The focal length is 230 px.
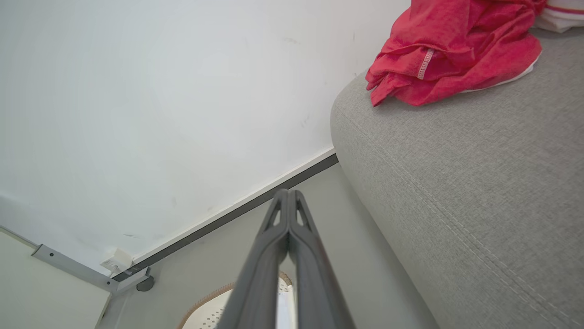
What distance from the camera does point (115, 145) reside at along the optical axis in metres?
0.682

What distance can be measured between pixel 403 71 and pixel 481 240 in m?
0.187

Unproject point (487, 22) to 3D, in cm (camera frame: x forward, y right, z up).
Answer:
(20.3, 19.3, 15.7)

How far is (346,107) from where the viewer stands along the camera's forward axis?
39.7 cm

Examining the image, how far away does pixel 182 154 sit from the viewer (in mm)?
732

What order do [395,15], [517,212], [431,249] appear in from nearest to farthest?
[517,212], [431,249], [395,15]

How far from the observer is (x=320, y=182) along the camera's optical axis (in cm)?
81.6

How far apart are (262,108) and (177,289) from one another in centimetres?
71.7

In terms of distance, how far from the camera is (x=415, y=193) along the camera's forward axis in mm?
227

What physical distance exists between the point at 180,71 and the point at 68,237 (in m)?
0.841

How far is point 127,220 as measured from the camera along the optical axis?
85.6 centimetres

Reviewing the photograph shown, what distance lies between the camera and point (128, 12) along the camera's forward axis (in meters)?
0.501

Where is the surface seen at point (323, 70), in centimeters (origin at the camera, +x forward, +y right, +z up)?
(64.1, 9.5, 32.5)

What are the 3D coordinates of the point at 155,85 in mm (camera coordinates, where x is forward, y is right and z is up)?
(602, -370, 266)

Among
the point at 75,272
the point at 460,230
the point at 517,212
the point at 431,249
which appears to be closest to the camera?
the point at 517,212

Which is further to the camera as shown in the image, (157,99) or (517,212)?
(157,99)

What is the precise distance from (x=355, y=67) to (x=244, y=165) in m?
0.472

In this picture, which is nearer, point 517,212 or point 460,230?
point 517,212

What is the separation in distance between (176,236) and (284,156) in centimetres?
57.7

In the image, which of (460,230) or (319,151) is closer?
(460,230)

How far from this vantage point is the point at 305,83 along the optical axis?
2.155ft

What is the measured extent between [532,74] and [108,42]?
0.795m

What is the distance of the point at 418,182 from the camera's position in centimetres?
22.6
